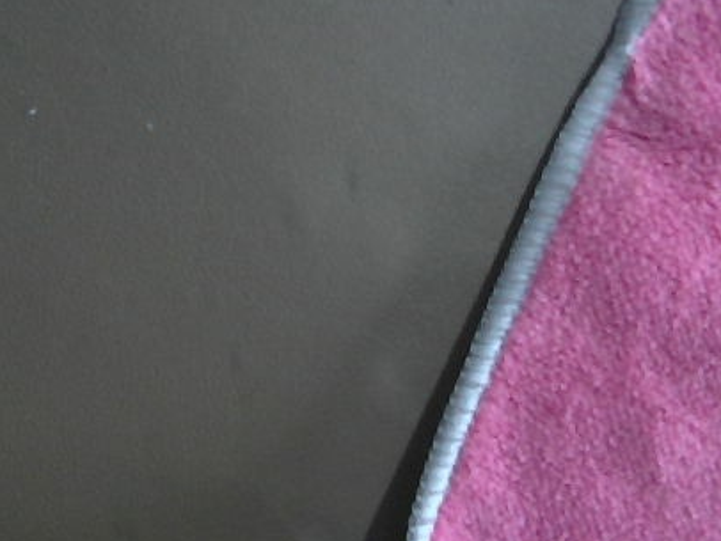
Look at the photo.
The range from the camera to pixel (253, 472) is 162 mm.
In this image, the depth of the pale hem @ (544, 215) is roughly 161 mm.
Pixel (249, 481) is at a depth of 162 mm.
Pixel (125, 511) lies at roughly 160 mm from the camera.
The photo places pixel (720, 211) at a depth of 163 mm.
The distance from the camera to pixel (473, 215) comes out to 161 mm.
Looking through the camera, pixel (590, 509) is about 167 mm away.
